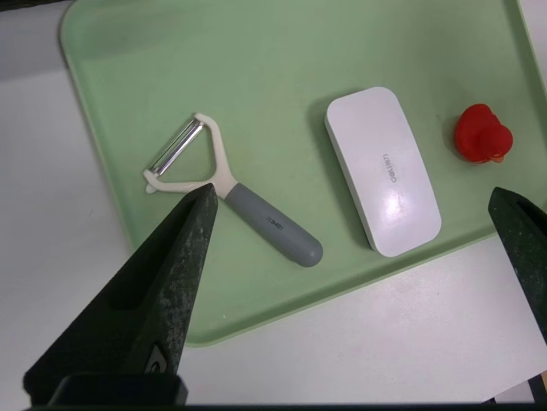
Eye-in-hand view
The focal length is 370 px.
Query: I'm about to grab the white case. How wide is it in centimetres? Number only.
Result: 6.2
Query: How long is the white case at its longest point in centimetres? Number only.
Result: 13.0
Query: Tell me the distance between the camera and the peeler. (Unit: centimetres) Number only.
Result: 27.1
